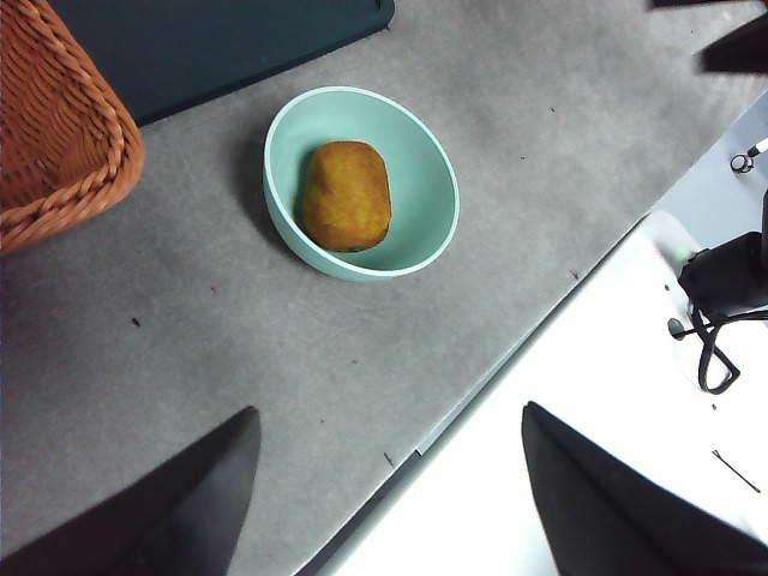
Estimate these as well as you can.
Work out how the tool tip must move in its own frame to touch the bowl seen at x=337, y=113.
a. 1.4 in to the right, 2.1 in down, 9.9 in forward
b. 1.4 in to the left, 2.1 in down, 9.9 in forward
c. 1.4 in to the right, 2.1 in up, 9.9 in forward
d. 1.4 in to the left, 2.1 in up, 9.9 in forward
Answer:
d. 1.4 in to the left, 2.1 in up, 9.9 in forward
